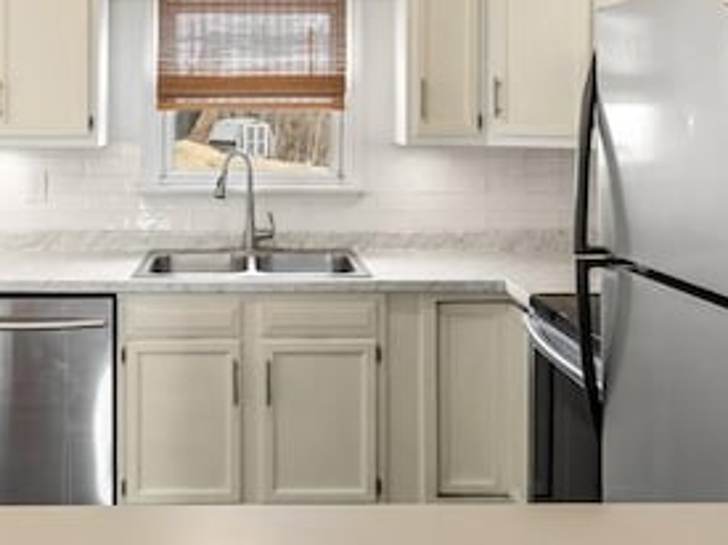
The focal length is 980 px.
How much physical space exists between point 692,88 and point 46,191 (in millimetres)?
2681

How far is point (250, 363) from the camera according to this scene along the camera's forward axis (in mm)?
3166

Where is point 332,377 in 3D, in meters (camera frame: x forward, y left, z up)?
(3.21, 0.11, -0.33)

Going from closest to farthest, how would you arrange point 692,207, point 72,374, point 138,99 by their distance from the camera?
point 692,207, point 72,374, point 138,99

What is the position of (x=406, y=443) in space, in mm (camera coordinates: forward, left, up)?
(3301, -122, -542)

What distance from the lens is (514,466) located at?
3.28 m

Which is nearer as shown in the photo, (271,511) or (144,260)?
(271,511)

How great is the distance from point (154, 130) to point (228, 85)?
34 centimetres

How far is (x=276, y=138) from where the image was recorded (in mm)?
3802

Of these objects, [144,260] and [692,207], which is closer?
[692,207]

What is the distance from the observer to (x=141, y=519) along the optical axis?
1.04 metres

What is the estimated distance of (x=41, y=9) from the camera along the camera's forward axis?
3221 mm

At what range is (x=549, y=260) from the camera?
3710 millimetres

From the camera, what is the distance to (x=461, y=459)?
335cm

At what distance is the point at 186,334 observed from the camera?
3106 millimetres

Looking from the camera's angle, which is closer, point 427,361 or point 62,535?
point 62,535

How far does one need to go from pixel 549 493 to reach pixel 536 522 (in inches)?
60.1

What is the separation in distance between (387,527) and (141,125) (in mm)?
2883

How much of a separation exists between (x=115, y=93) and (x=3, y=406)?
129 cm

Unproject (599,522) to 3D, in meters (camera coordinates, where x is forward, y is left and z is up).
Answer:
(1.10, -0.24, -0.25)

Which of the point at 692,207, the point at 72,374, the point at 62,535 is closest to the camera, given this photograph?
the point at 62,535

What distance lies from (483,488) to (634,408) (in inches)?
63.5

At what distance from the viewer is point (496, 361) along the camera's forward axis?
3.28 metres
